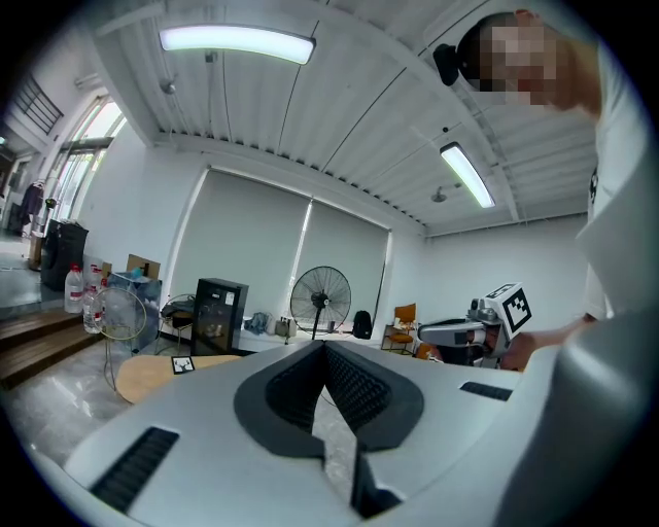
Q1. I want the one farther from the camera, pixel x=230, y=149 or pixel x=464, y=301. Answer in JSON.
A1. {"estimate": "pixel x=464, y=301"}

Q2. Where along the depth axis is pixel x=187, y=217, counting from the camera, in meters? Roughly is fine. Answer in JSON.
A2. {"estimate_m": 1.6}

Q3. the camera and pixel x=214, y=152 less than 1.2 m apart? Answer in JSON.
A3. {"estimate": false}

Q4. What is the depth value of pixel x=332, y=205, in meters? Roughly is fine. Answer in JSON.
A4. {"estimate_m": 2.3}

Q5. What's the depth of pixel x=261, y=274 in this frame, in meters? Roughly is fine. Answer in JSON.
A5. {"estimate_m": 2.0}

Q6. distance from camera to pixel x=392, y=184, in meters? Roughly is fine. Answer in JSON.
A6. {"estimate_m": 2.0}

